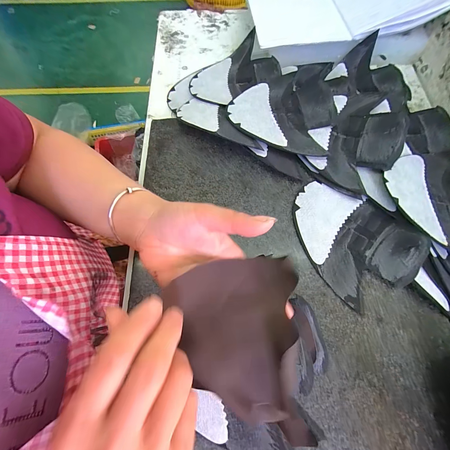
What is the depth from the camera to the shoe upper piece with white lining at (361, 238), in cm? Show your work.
Edges: (297, 194), (411, 282)
Physical size across the view ≈ 19.5 cm
Apparent size = √((411 − 297)² + (282 − 194)²) = 144 px
Focal length ≈ 230 px
Distance = focal length × physical size ÷ apparent size = 230 × 19.5 ÷ 144 = 31.1 cm
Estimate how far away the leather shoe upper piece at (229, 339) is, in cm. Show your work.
Edges: (257, 256), (257, 423)
Physical size across the view ≈ 15.2 cm
Apparent size = 423 − 256 = 167 px
Distance = focal length × physical size ÷ apparent size = 230 × 15.2 ÷ 167 = 20.9 cm
